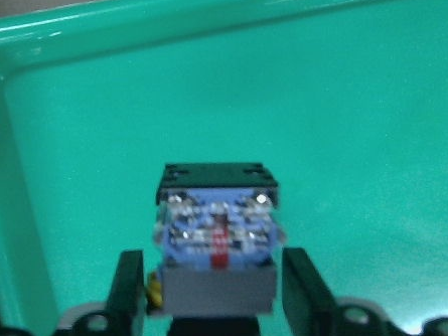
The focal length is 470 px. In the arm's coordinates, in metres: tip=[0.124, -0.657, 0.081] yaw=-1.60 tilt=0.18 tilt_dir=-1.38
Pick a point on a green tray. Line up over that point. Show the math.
Green tray: at (342, 72)
Going straight down, the gripper lands at: (212, 276)
Offset right in the picture ≈ 0.091 m
Offset up in the picture ≈ 0.068 m
Picture right, in the arm's axes = (cos(yaw), sin(yaw)) = (cos(-1.60), sin(-1.60)) = (-0.029, -1.000)
Picture up, in the arm's axes = (-sin(yaw), cos(yaw)) = (1.000, -0.029)
Move = offset right · picture right + offset up · picture up = 0.091 · (-0.029, -1.000) + 0.068 · (1.000, -0.029) = (0.065, -0.093) m
Goal = tip + move = (0.124, -0.657) + (0.065, -0.093) = (0.189, -0.750) m
Distance to move = √(0.065² + (-0.093)²) = 0.113 m
Already lined up (within 0.02 m)? 0.113 ≥ 0.02, so no
